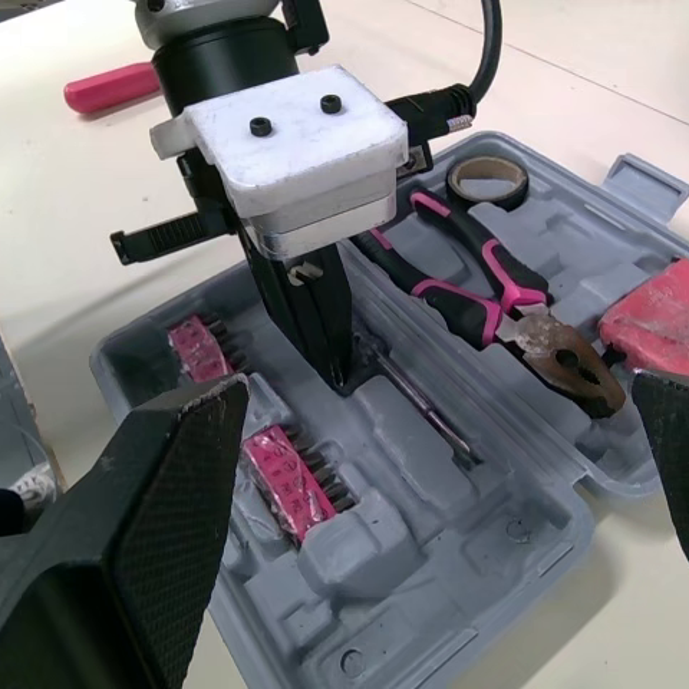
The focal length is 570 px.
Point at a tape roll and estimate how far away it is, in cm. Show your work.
Position in the image: (470, 178)
Edges: (447, 183), (527, 183)
Apparent size = 527 - 447 = 80 px
Physical size ~ 4.2 cm
Depth = focal length * physical size / apparent size = 570 * 4.2 / 80 = 29.9 cm
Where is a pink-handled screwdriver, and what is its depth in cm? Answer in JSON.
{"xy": [109, 89], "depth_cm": 41.7}
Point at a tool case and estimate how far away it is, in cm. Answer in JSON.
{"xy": [396, 592], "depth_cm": 19.0}
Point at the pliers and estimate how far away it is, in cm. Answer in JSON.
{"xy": [550, 348], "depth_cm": 23.1}
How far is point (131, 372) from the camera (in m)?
0.263
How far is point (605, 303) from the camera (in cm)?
24.3
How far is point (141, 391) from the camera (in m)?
0.258
